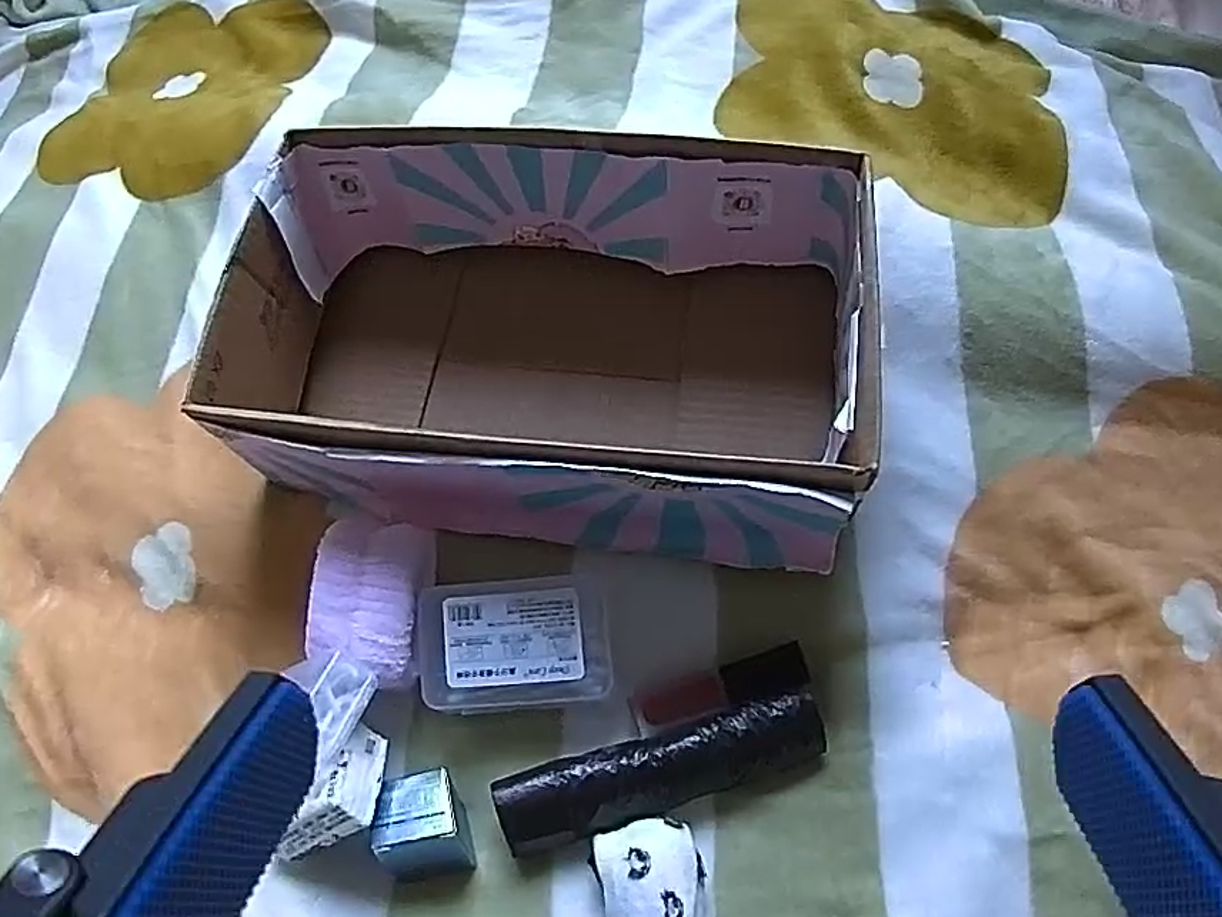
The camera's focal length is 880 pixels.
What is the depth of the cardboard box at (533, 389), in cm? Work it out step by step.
Real size ~ 20.5 cm
Edges: (523, 536), (553, 131)
Size in the image = sqrt((553 - 523)**2 + (536 - 131)**2) = 406 px
Distance = focal length * real size / size in the image = 880 * 20.5 / 406 = 44.4 cm
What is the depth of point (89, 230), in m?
0.514
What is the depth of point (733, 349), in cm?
47.7
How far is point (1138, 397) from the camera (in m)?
0.448
